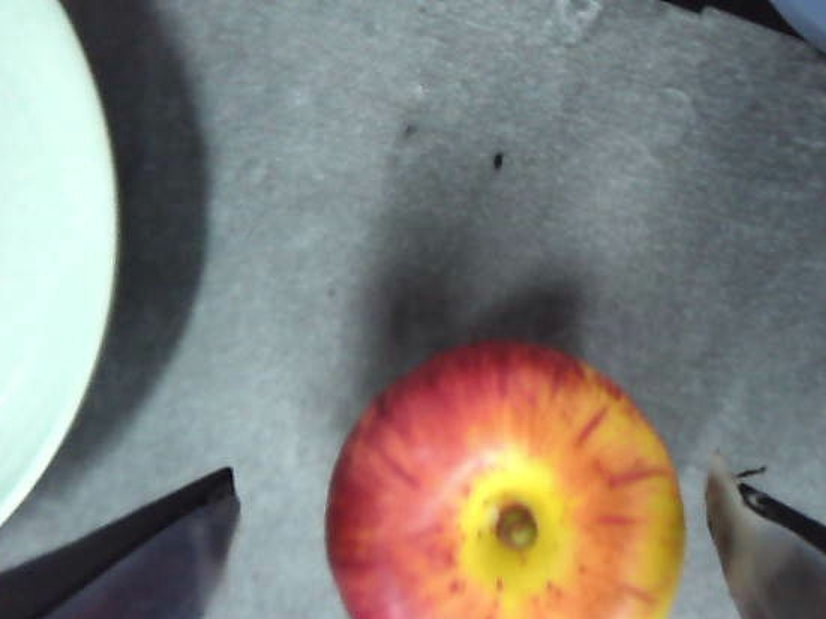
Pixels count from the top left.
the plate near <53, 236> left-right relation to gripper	left
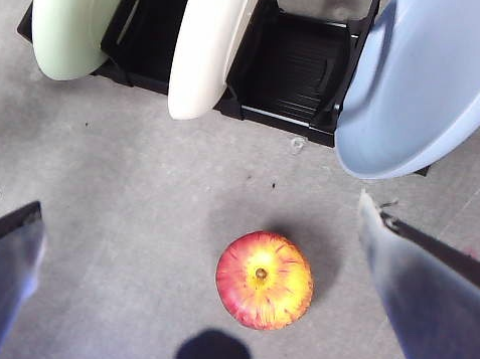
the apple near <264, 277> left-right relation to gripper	right
